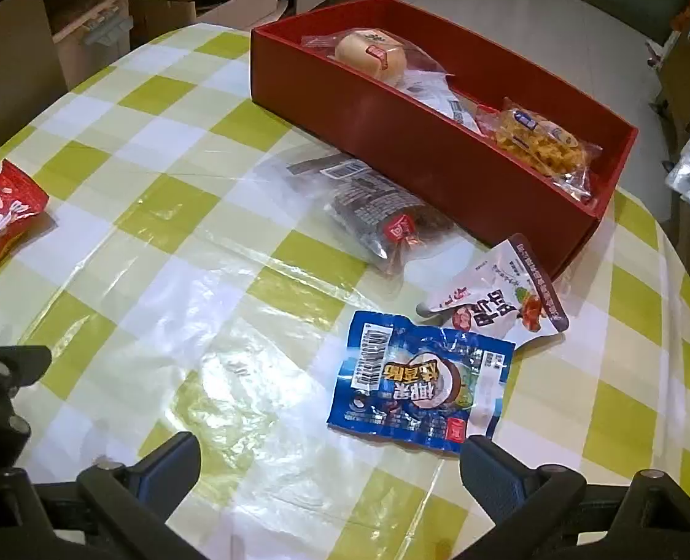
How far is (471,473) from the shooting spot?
0.376 ft

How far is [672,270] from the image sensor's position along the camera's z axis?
1.159 ft

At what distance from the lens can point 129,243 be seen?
0.274m

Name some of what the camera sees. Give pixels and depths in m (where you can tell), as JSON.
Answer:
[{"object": "wrapped bun", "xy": [372, 53], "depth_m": 0.328}, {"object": "white pouch", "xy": [501, 298], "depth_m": 0.262}, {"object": "yellow snack bag", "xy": [541, 145], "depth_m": 0.325}, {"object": "dark clear-wrapped pack", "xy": [381, 212]}, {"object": "blue packet", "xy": [421, 390], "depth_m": 0.224}, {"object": "red box", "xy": [387, 123], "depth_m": 0.296}]

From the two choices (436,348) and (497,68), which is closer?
(436,348)

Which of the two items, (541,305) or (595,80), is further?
(595,80)

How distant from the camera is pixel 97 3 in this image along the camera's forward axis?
439 mm

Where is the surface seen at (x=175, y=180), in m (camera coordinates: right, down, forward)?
(-0.121, -0.074, 0.309)

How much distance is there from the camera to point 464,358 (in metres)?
0.238

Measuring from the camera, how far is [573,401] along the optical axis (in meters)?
0.245

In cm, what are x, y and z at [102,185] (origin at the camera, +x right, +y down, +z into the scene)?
(-17.8, -7.5, 30.1)

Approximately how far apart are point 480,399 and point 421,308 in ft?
0.198

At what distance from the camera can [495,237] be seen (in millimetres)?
293

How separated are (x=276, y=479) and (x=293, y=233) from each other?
15.3 cm

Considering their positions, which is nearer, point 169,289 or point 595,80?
point 169,289

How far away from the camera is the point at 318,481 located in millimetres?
208

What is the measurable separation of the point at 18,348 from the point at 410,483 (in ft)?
0.620

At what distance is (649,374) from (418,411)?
0.595 feet
